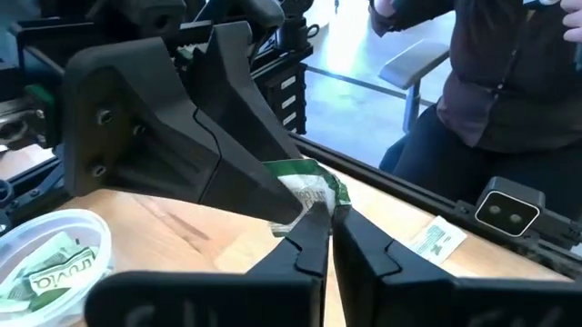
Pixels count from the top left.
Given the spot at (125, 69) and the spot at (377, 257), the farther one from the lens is the spot at (125, 69).
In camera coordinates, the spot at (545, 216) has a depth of 274 mm.
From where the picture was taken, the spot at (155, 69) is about 98 mm away.
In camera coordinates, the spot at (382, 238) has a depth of 75 mm.
